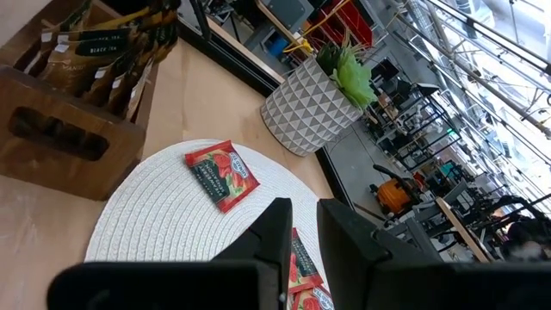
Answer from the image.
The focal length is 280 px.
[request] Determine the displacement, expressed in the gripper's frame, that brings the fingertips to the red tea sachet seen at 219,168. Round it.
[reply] left 7 cm, then down 5 cm, then forward 16 cm
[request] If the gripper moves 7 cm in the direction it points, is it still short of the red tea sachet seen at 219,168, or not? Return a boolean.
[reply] true
